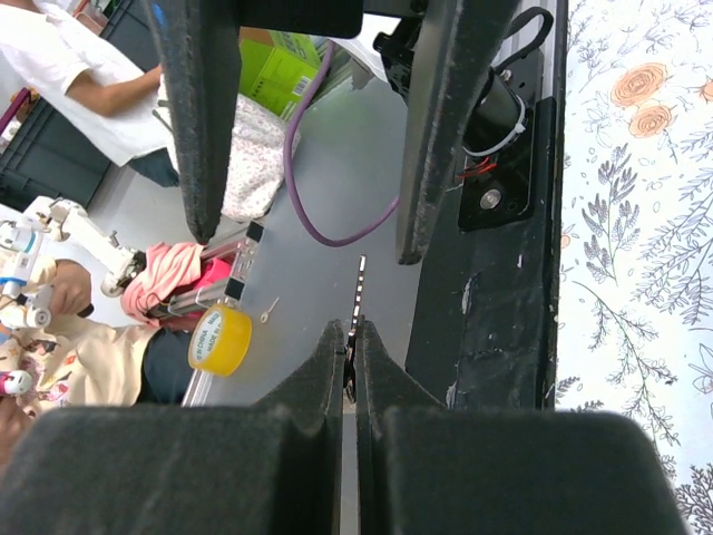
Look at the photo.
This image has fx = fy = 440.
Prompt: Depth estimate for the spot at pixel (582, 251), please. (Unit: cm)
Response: approx. 31 centimeters

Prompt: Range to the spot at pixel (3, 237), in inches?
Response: approx. 31 inches

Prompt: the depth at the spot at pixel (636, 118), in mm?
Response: approx. 318 millimeters

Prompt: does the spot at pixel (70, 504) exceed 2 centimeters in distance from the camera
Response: yes

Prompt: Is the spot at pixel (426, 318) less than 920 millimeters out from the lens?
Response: yes

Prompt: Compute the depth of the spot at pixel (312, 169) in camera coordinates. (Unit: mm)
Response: approx. 713 millimeters

